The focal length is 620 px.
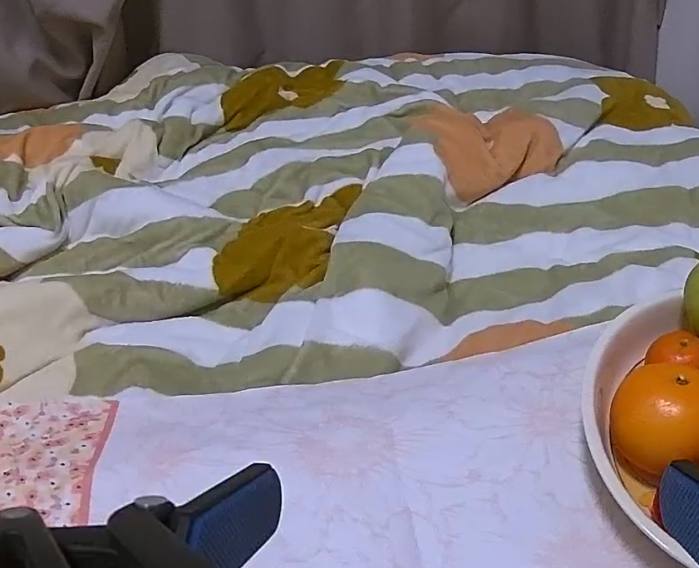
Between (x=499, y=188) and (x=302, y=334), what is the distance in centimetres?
38.9

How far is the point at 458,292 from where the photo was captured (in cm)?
68.6

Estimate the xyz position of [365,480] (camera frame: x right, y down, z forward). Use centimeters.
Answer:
(0.6, 9.7, 30.0)

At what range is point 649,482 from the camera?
0.269 m

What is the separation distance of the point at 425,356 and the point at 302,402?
0.261 metres

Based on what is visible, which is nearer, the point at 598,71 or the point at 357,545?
the point at 357,545

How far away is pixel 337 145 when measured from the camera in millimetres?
922

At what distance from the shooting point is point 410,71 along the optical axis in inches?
44.91

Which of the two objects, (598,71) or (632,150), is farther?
(598,71)

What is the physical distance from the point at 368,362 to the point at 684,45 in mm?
1052

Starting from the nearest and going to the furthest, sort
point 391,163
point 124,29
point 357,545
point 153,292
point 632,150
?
point 357,545, point 153,292, point 391,163, point 632,150, point 124,29

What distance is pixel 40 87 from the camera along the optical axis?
46.16 inches

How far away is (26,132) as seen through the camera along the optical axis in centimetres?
94.8

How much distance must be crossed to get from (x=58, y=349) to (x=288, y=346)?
0.941 ft

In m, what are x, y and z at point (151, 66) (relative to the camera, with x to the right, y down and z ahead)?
(-0.421, -0.445, 1.184)

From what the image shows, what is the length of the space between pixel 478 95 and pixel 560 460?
871 millimetres

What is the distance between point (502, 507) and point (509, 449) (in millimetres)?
35

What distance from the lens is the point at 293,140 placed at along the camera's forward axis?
0.950 metres

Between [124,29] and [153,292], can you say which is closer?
[153,292]

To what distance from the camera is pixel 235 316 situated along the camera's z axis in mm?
683

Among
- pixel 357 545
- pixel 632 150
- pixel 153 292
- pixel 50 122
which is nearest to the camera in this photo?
pixel 357 545

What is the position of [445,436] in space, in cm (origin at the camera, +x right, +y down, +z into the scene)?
(4.9, 7.9, 31.5)

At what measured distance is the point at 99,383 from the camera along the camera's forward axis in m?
0.618
